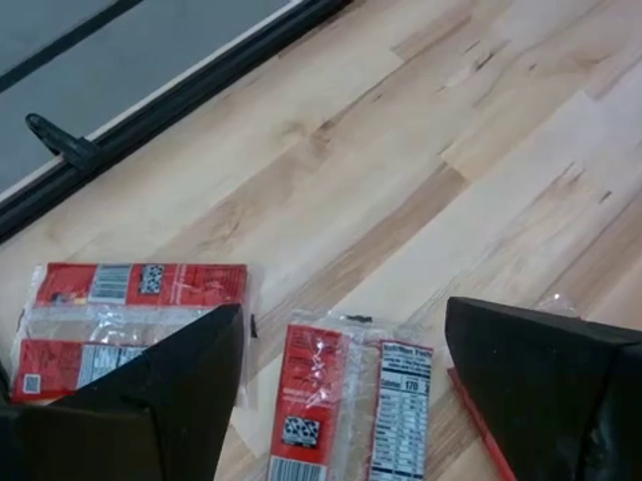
[request] Is the white label at (404, 365) less than 4.3 inches from the gripper's fingertips?
(1) Yes
(2) No
[reply] 2
